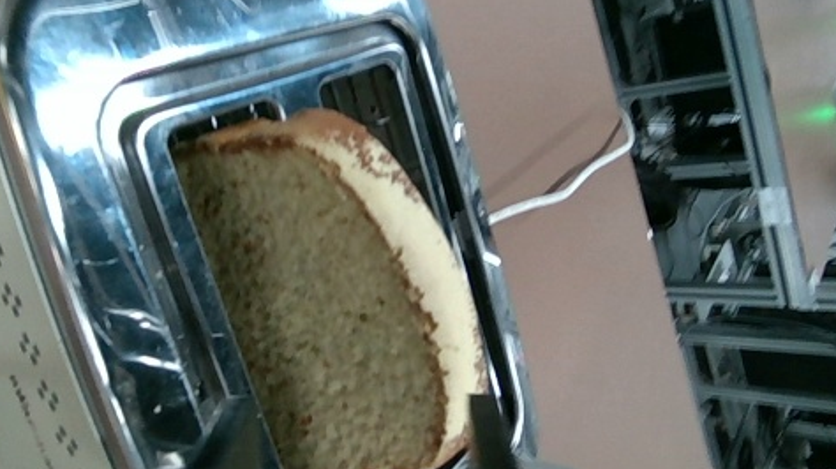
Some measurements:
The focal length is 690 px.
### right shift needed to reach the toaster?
No

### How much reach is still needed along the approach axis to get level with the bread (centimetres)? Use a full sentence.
The bread lies ahead of the gripper tips, along the gripper axis, by 1.3 centimeters.

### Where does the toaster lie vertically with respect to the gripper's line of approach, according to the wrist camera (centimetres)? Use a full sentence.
In the gripper's frame, the toaster sits relative to its pointing line, up or down, at 8.4 centimeters up.

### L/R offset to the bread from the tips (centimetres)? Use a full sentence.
I need to move sideways to line up with the bread, and the move is 0.7 centimeters to the left.

